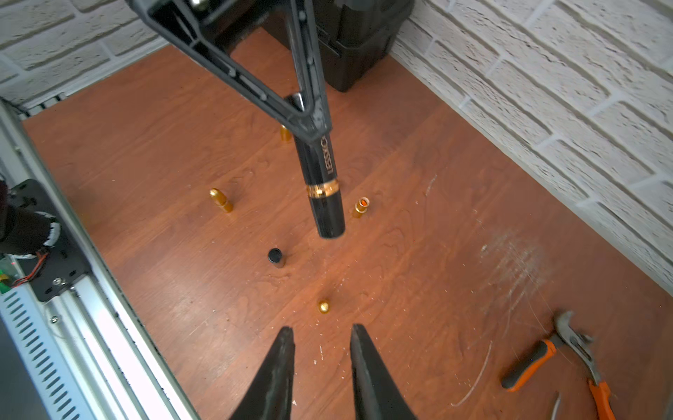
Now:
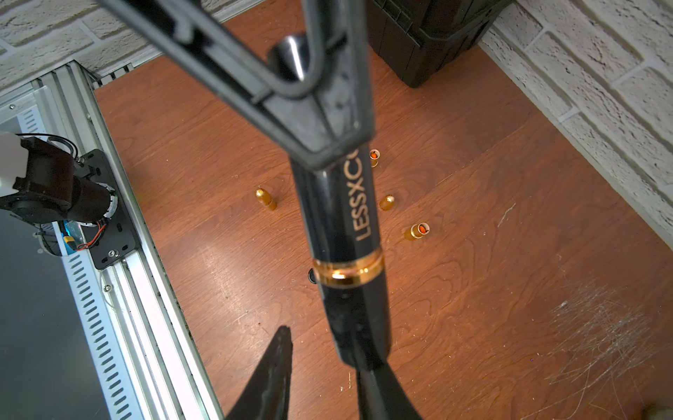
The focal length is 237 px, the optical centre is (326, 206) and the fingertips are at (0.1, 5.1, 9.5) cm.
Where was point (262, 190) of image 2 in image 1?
[217, 191]
